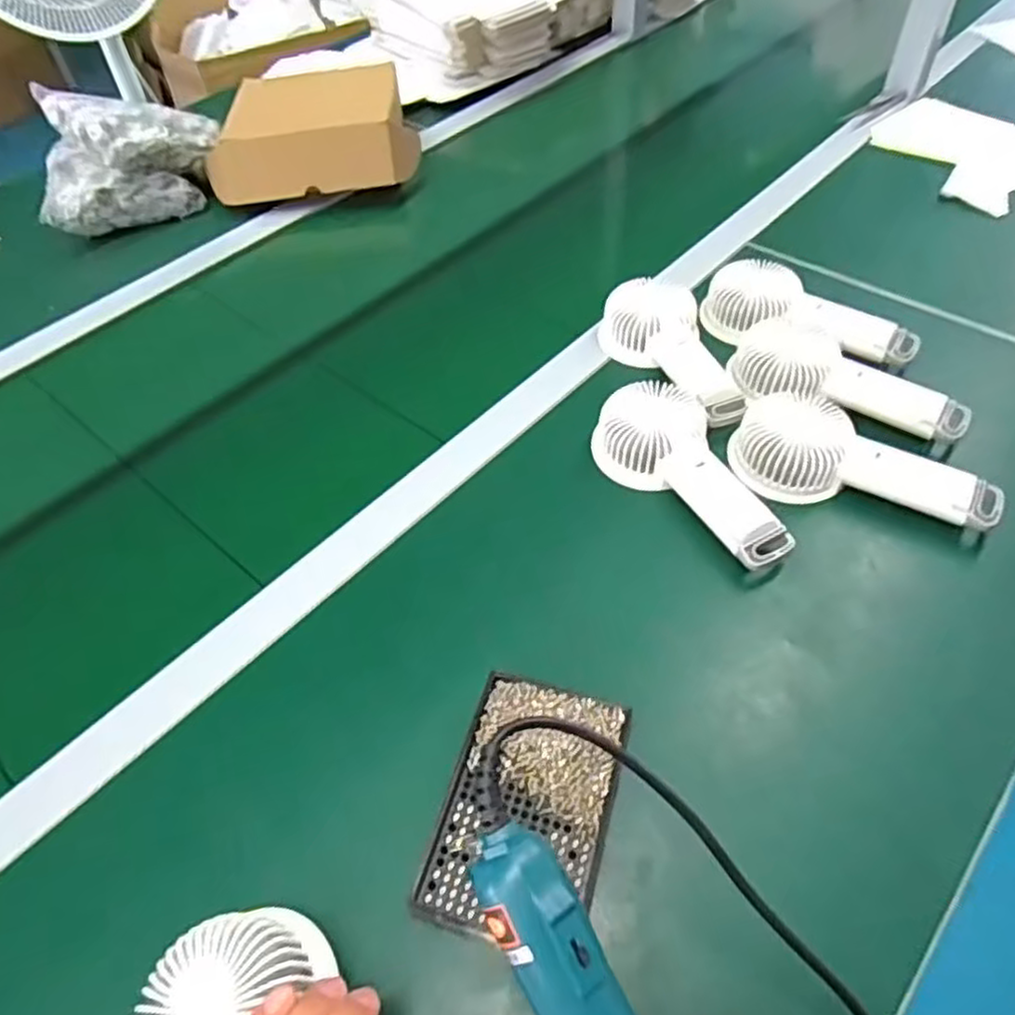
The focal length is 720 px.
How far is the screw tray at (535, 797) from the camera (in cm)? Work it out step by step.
Edge pixels: (554, 686), (483, 938)
Actual size ≈ 14.8 cm
Size in pixels = √((554 - 483)² + (938 - 686)²) = 262 px
Distance = focal length · actual size / size in pixels = 720 · 14.8 / 262 = 40.7 cm
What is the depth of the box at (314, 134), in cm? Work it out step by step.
Edge pixels: (206, 164), (420, 138)
Actual size ≈ 27.0 cm
Size in pixels = √((420 - 206)² + (164 - 138)²) = 216 px
Distance = focal length · actual size / size in pixels = 720 · 27.0 / 216 = 90.0 cm
